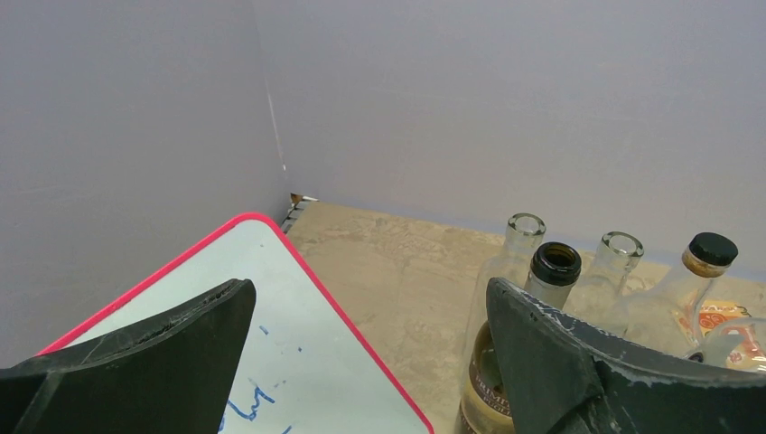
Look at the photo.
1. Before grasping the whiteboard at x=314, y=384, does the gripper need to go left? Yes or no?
Yes
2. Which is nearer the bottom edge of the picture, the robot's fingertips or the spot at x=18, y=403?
The spot at x=18, y=403
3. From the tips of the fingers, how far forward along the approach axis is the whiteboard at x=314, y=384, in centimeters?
Approximately 3.7 cm
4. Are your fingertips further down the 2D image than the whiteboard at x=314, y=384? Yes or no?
No
